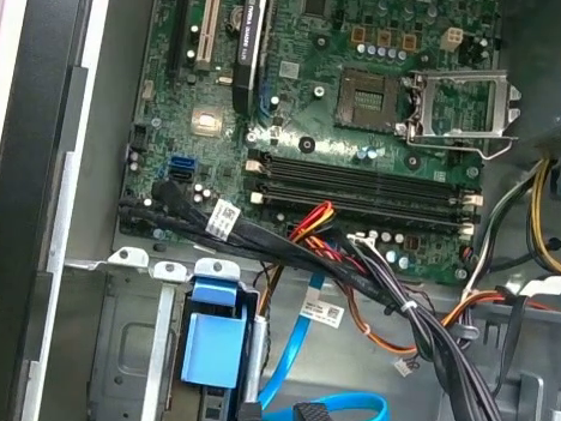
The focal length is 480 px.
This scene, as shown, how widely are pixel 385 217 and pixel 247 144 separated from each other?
0.10 m

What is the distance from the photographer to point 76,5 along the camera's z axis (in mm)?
171

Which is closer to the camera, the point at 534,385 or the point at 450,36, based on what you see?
the point at 534,385

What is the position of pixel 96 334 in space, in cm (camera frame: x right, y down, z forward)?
(-12.5, 8.4, 31.0)

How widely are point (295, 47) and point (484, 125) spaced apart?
14.4 centimetres

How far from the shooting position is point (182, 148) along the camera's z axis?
0.33m

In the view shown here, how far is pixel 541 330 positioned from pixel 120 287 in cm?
25.9

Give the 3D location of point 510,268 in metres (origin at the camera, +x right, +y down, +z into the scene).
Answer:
(0.164, 0.042, 0.348)

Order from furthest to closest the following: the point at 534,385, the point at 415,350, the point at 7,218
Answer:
the point at 415,350 → the point at 534,385 → the point at 7,218

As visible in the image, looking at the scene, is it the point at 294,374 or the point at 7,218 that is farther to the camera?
the point at 294,374

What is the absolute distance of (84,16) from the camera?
17.5 centimetres

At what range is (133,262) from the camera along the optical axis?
177 millimetres

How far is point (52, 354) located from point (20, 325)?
0.283 ft

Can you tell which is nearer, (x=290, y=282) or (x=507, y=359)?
(x=507, y=359)

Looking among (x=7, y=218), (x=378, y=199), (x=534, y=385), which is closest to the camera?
(x=7, y=218)

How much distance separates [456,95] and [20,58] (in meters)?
0.29

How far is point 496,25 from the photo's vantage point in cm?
36.3

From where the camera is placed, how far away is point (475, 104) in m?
0.35

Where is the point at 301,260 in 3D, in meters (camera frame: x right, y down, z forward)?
(0.011, 0.027, 0.259)

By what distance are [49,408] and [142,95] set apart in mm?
207

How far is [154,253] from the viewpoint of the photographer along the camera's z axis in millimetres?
327

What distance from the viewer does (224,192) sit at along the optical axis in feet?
1.07

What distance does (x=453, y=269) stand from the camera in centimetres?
33.6
